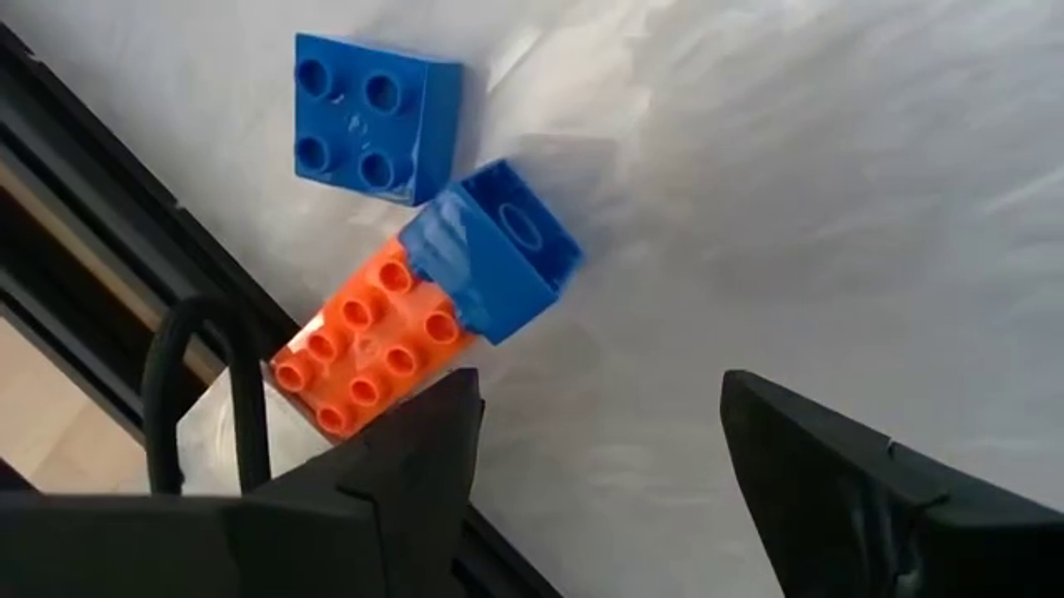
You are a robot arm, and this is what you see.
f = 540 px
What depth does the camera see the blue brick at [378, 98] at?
~11.6 centimeters
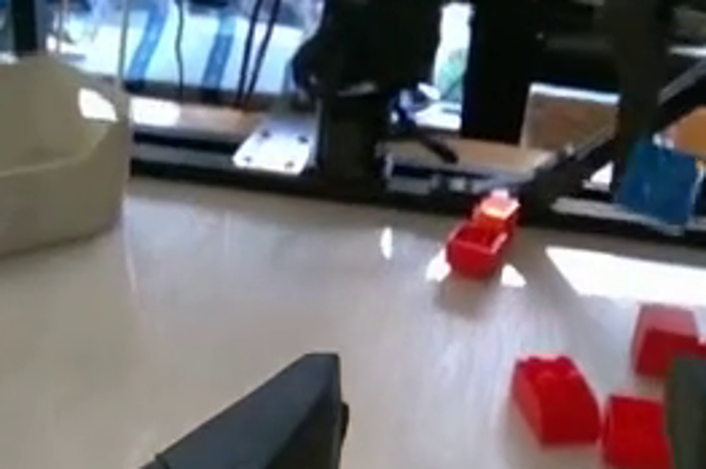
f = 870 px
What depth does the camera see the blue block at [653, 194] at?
~35.9 centimeters
